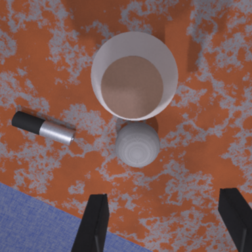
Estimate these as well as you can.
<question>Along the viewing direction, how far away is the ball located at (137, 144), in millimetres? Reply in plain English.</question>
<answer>The ball located at (137, 144) lies at roughly 201 millimetres from the camera.</answer>
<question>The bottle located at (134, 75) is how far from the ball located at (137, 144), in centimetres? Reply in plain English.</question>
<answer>Between the ball located at (137, 144) and the bottle located at (134, 75), the distance is 11.2 centimetres.</answer>
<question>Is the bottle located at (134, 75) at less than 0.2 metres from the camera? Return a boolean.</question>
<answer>True</answer>
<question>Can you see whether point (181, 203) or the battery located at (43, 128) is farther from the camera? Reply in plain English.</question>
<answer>Looking at point (181, 203) and the battery located at (43, 128), the one further back is point (181, 203).</answer>
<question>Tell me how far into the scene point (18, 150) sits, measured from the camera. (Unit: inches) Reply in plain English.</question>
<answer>Seen from the camera, point (18, 150) lies at a depth of 10.4 inches.</answer>
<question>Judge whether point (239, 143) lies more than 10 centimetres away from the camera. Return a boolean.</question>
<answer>True</answer>
